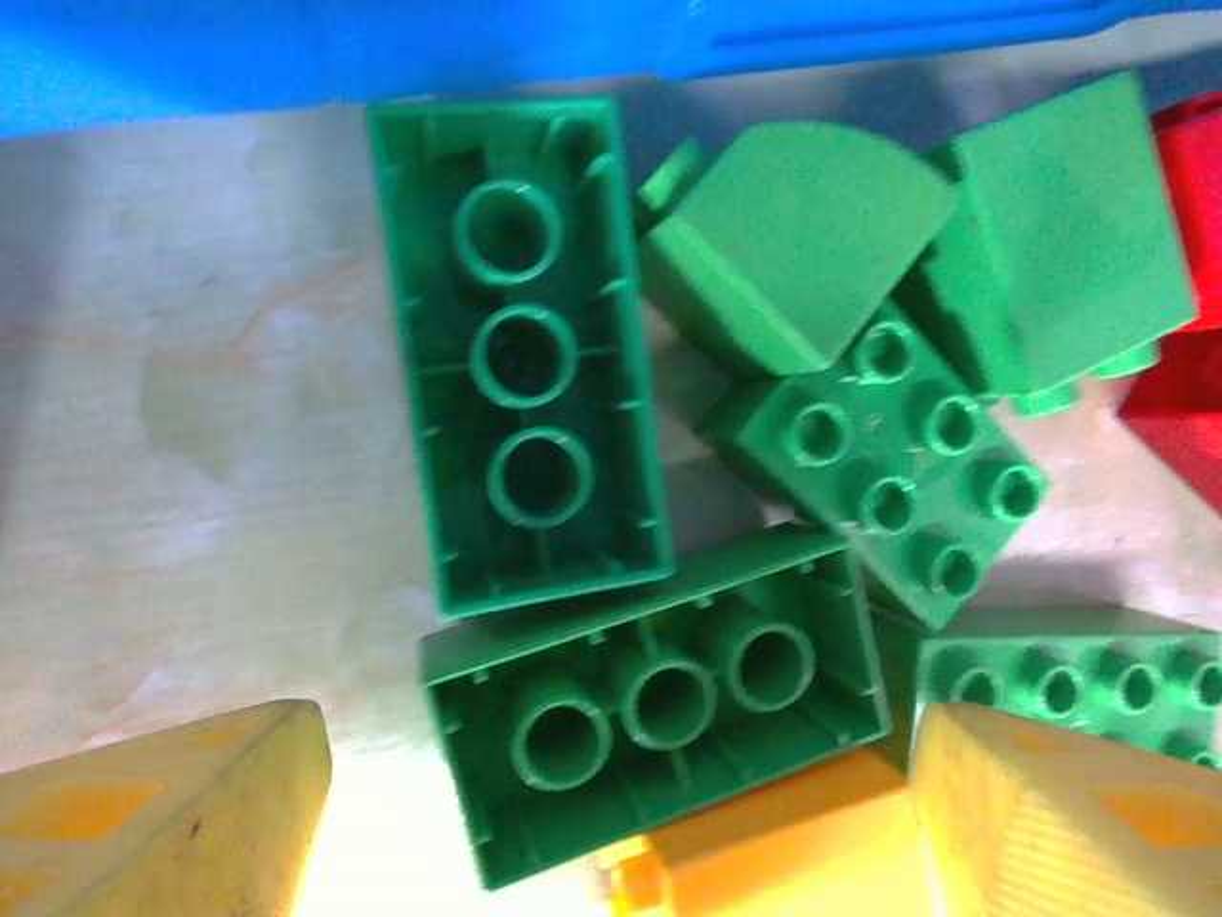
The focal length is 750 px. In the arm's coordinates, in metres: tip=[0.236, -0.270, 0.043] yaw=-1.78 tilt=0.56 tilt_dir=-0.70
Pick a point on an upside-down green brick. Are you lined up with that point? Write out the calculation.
Upside-down green brick: pixel (659, 698)
Where the gripper would land: (599, 668)
Error right in the image ≈ 0.010 m
Error up in the image ≈ -0.006 m
Image right, in the arm's axes = (cos(yaw), sin(yaw)) = (cos(-1.78), sin(-1.78)) = (-0.208, -0.978)
Image up, in the arm's axes = (-sin(yaw), cos(yaw)) = (0.978, -0.208)
Move = error right * image right + error up * image up = 0.010 * (-0.208, -0.978) + (-0.006) * (0.978, -0.208) = (-0.008, -0.009) m
New position = tip + move = (0.236, -0.270) + (-0.008, -0.009) = (0.228, -0.279) m
Distance to move = sqrt((-0.008)^2 + (-0.009)^2) = 0.012 m
Lined up (within 0.02 m)? 0.012 < 0.02, so yes
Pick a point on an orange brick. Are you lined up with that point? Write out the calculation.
Orange brick: pixel (764, 860)
Where the gripper would land: (599, 668)
Error right in the image ≈ 0.020 m
Error up in the image ≈ -0.024 m
Image right, in the arm's axes = (cos(yaw), sin(yaw)) = (cos(-1.78), sin(-1.78)) = (-0.208, -0.978)
Image up, in the arm's axes = (-sin(yaw), cos(yaw)) = (0.978, -0.208)
Move = error right * image right + error up * image up = 0.020 * (-0.208, -0.978) + (-0.024) * (0.978, -0.208) = (-0.028, -0.015) m
New position = tip + move = (0.236, -0.270) + (-0.028, -0.015) = (0.208, -0.285) m
Distance to move = sqrt((-0.028)^2 + (-0.015)^2) = 0.032 m
Lined up (within 0.02 m)? 0.032 >= 0.02, so no
